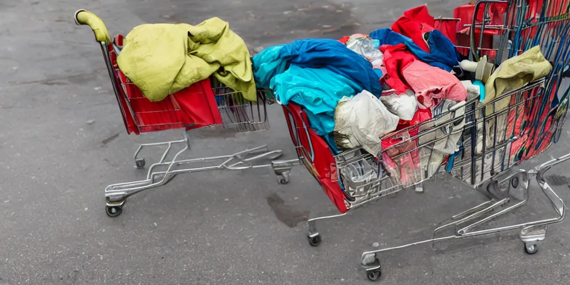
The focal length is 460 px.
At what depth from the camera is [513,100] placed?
97.7 inches

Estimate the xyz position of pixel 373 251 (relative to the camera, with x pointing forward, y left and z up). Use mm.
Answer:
(2721, -520, -645)

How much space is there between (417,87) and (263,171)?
1.71 metres

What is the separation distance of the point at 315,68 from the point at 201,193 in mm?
1570

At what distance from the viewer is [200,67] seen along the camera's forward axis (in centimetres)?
278

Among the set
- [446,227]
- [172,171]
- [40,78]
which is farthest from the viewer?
[40,78]

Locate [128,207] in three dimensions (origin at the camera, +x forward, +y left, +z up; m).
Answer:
(3.46, 1.17, -0.49)

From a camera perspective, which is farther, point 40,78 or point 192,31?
point 40,78

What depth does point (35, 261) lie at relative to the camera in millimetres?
2992

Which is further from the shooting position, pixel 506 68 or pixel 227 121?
pixel 227 121

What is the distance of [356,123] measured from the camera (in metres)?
2.26

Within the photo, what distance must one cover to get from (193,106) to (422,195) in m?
1.78

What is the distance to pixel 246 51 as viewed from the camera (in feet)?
9.71

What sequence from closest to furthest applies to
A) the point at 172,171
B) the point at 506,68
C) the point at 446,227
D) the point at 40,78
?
the point at 506,68
the point at 446,227
the point at 172,171
the point at 40,78

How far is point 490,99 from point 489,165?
1.42 feet

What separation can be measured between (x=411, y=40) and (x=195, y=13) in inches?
252

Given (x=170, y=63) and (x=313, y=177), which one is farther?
(x=313, y=177)

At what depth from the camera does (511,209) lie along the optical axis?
2793mm

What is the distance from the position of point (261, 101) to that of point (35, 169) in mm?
2188

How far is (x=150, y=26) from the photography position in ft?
9.32

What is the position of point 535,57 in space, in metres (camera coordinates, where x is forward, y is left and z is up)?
(2.35, -1.28, 0.43)

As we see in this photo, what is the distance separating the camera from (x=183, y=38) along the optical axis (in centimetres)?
282

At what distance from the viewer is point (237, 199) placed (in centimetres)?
352
